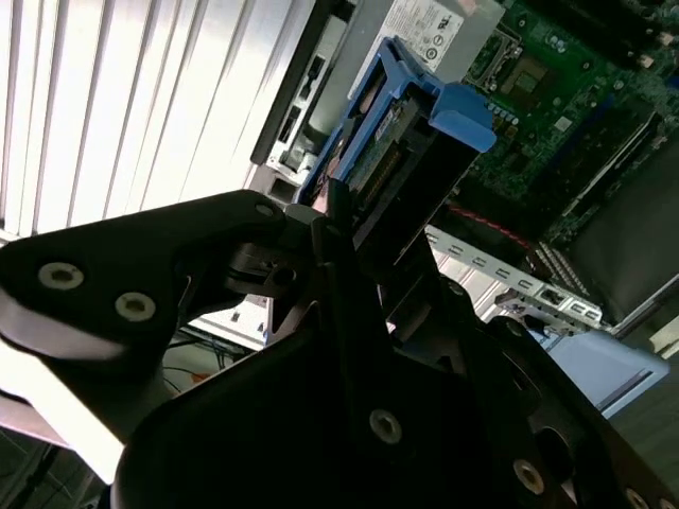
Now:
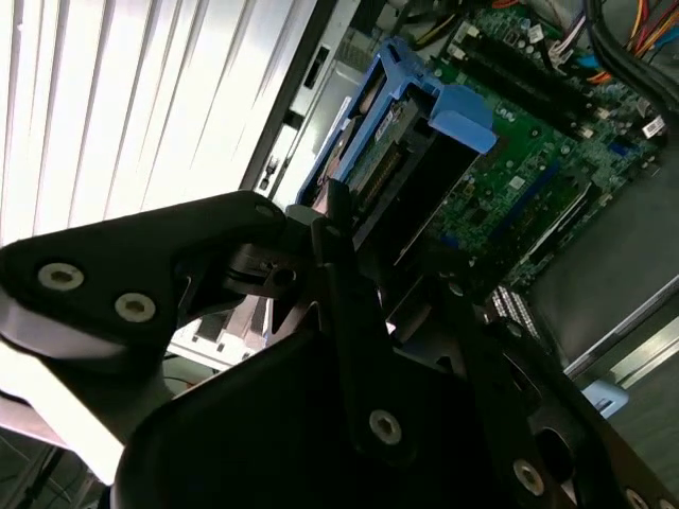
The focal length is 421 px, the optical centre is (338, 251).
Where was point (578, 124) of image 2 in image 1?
[637, 52]
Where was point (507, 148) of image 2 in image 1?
[555, 85]
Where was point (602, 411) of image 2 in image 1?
[639, 384]
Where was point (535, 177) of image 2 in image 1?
[582, 118]
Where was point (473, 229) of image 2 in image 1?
[513, 178]
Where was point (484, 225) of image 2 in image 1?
[525, 173]
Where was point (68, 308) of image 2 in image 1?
on the gripper
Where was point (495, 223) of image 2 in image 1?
[537, 171]
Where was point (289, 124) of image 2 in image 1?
[337, 16]
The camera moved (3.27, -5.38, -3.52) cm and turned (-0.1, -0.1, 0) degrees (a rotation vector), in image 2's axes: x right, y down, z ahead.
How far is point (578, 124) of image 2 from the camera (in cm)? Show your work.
Match in image 1: (637, 52)
Lens distortion: small
With the camera's turn undone = (637, 52) rotated by (0.1, 0.1, 0) degrees = (638, 51)
Shift in y = 51 − 124 = -73 px
Pixels from centre = 51 − 251 = -200 px
Depth = (focal length × move down − pixels from centre × move ahead) ÷ shift = (421 × (-5.38) − (-200) × (-3.52)) ÷ (-73) = (-2264.98 − 704) ÷ (-73) = -2968.98 ÷ (-73) = 40.7 cm
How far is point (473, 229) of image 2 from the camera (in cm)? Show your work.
Match in image 1: (513, 178)
Lens distortion: small
With the camera's turn undone = (513, 178) rotated by (0.1, 0.1, 0) degrees = (514, 177)
Shift in y = 177 − 229 = -52 px
Pixels from centre = 177 − 251 = -74 px
Depth = (focal length × move down − pixels from centre × move ahead) ÷ shift = (421 × (-5.38) − (-74) × (-3.52)) ÷ (-52) = (-2264.98 − 260.48) ÷ (-52) = -2525.46 ÷ (-52) = 48.6 cm
